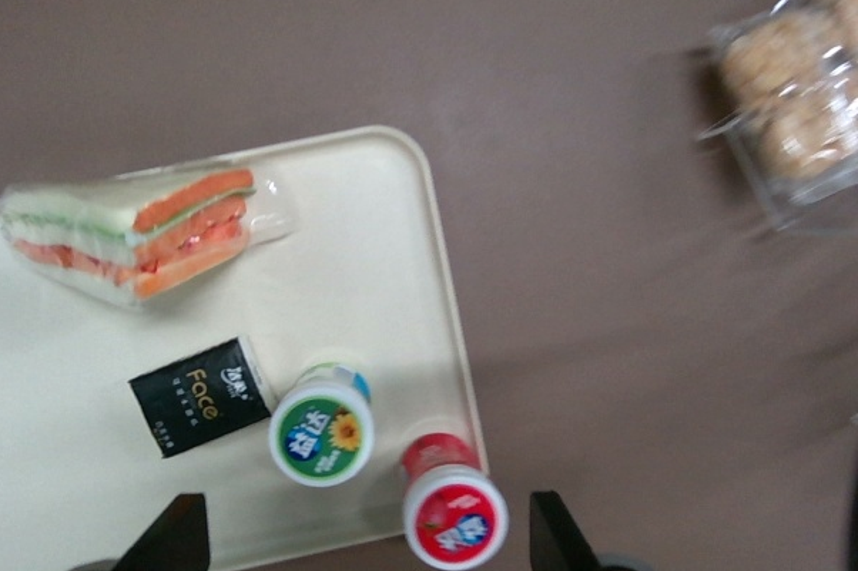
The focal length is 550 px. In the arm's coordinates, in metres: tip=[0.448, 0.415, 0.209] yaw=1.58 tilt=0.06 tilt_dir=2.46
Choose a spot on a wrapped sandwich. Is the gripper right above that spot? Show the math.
Wrapped sandwich: at (140, 229)
Spot straight below the gripper: (382, 365)
Gap right in the image ≈ -0.109 m
Gap up in the image ≈ 0.085 m
Image right, in the arm's axes = (cos(yaw), sin(yaw)) = (cos(1.58), sin(1.58)) = (-0.009, 1.000)
Image up, in the arm's axes = (-sin(yaw), cos(yaw)) = (-1.000, -0.009)
Move = gap right · image right + gap up · image up = -0.109 · (-0.009, 1.000) + 0.085 · (-1.000, -0.009) = (-0.084, -0.110) m
Goal = tip + move = (0.448, 0.415) + (-0.084, -0.110) = (0.364, 0.305) m
Length of the move = √((-0.084)² + (-0.110)²) = 0.138 m
Lined up (within 0.02 m)? 0.138 ≥ 0.02, so no
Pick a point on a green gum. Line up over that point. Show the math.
Green gum: at (322, 439)
Spot straight below the gripper: (382, 365)
Gap right in the image ≈ -0.030 m
Gap up in the image ≈ -0.023 m
Image right, in the arm's axes = (cos(yaw), sin(yaw)) = (cos(1.58), sin(1.58)) = (-0.009, 1.000)
Image up, in the arm's axes = (-sin(yaw), cos(yaw)) = (-1.000, -0.009)
Move = gap right · image right + gap up · image up = -0.030 · (-0.009, 1.000) + (-0.023) · (-1.000, -0.009) = (0.023, -0.030) m
Goal = tip + move = (0.448, 0.415) + (0.023, -0.030) = (0.471, 0.385) m
Length of the move = √(0.023² + (-0.030)²) = 0.038 m
Lined up already (within 0.02 m)? 0.038 ≥ 0.02, so no
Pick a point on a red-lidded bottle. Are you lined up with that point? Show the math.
Red-lidded bottle: at (453, 517)
Spot straight below the gripper: (382, 365)
Gap right in the image ≈ 0.037 m
Gap up in the image ≈ -0.069 m
Image right, in the arm's axes = (cos(yaw), sin(yaw)) = (cos(1.58), sin(1.58)) = (-0.009, 1.000)
Image up, in the arm's axes = (-sin(yaw), cos(yaw)) = (-1.000, -0.009)
Move = gap right · image right + gap up · image up = 0.037 · (-0.009, 1.000) + (-0.069) · (-1.000, -0.009) = (0.069, 0.038) m
Goal = tip + move = (0.448, 0.415) + (0.069, 0.038) = (0.517, 0.453) m
Length of the move = √(0.069² + 0.038²) = 0.079 m
Lined up (within 0.02 m)? 0.079 ≥ 0.02, so no
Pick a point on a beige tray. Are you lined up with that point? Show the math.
Beige tray: at (32, 437)
Spot straight below the gripper: (382, 365)
Gap right in the image ≈ -0.229 m
Gap up in the image ≈ -0.042 m
Image right, in the arm's axes = (cos(yaw), sin(yaw)) = (cos(1.58), sin(1.58)) = (-0.009, 1.000)
Image up, in the arm's axes = (-sin(yaw), cos(yaw)) = (-1.000, -0.009)
Move = gap right · image right + gap up · image up = -0.229 · (-0.009, 1.000) + (-0.042) · (-1.000, -0.009) = (0.044, -0.229) m
Goal = tip + move = (0.448, 0.415) + (0.044, -0.229) = (0.492, 0.186) m
Length of the move = √(0.044² + (-0.229)²) = 0.233 m
Lined up (within 0.02 m)? 0.233 ≥ 0.02, so no
